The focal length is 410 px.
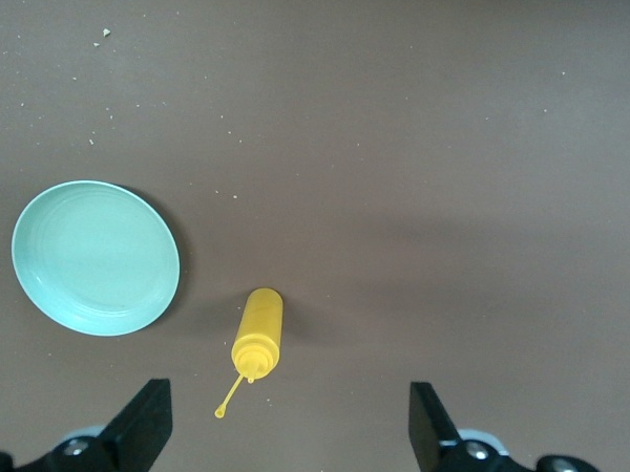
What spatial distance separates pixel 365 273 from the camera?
1.742 ft

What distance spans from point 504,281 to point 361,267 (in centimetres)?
19.5

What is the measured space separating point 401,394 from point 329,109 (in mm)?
406

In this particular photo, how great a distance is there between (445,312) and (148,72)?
18.69 inches

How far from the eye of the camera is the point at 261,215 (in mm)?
509

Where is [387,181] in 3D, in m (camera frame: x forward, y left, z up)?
(0.503, -0.090, 0.067)

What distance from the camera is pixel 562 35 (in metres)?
0.468

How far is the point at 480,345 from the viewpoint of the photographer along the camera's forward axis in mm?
563

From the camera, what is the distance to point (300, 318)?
0.545m

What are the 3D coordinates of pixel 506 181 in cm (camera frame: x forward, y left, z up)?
(50.8, -24.2, 6.8)

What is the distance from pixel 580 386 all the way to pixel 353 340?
0.351 metres

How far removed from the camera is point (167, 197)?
500mm

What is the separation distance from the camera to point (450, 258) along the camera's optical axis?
1.736 feet

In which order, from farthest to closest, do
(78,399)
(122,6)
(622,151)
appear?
(78,399)
(622,151)
(122,6)

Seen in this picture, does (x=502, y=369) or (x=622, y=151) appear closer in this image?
(x=622, y=151)

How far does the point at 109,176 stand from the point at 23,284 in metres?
0.170

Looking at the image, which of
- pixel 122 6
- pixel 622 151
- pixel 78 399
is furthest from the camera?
pixel 78 399

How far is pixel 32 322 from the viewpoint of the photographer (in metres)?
0.536

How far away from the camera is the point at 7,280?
0.521 m

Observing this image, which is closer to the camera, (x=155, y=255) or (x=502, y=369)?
(x=155, y=255)

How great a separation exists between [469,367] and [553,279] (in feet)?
0.550

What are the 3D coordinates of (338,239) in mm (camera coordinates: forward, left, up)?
(520, -30, -5)

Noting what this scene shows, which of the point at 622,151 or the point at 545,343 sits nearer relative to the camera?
the point at 622,151
